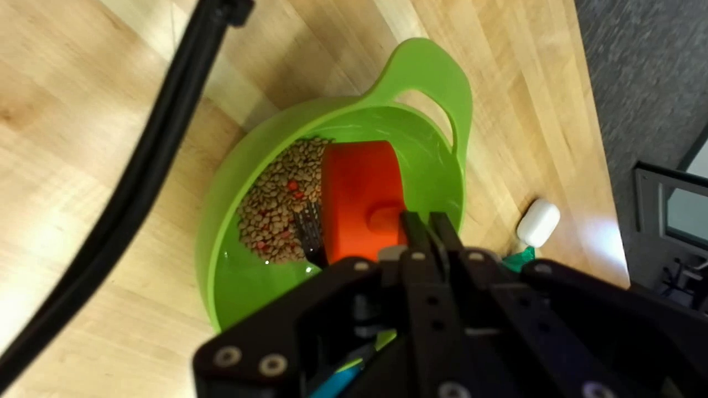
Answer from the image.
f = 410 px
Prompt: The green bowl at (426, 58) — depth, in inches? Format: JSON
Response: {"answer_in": 9}

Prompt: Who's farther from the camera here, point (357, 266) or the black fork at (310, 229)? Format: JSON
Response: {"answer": "black fork at (310, 229)"}

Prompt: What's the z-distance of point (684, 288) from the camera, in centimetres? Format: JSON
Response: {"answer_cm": 475}

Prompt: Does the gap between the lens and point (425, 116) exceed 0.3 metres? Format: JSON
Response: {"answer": false}

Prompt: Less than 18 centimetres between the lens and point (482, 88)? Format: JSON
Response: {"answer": false}

